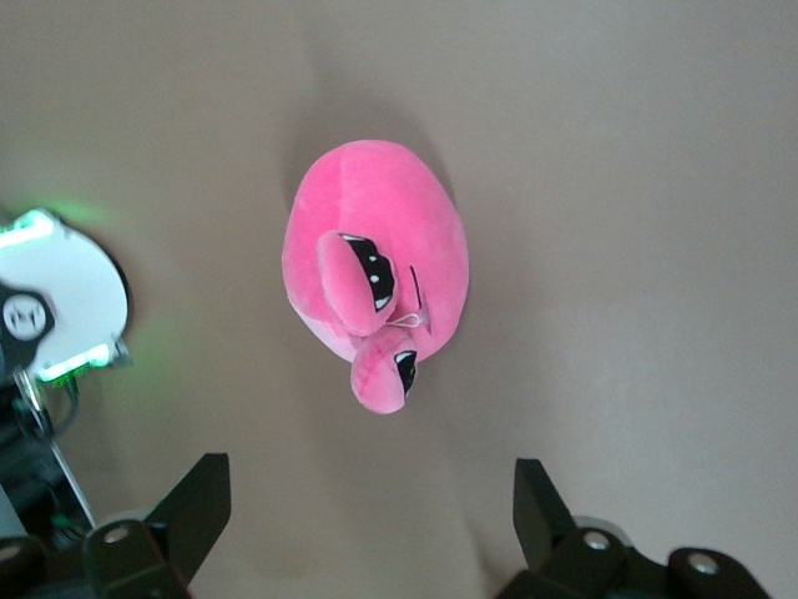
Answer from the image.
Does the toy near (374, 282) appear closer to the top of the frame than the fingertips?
Yes.
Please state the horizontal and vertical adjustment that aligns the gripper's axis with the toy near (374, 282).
Go 0.6 centimetres to the left and 6.4 centimetres up.
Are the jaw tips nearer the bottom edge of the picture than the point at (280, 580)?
No.
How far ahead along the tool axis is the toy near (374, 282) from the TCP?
12.5 centimetres from the fingertips.
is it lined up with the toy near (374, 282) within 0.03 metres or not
no
